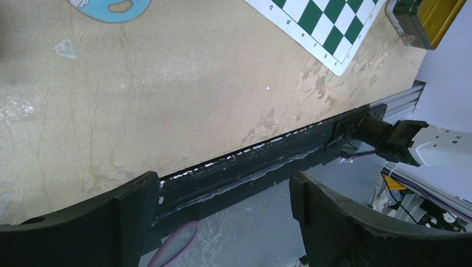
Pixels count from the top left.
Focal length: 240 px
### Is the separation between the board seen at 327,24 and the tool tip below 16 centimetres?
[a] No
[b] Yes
a

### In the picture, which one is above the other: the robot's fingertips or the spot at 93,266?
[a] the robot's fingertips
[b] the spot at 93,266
a

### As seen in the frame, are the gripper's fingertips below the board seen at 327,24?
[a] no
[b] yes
b

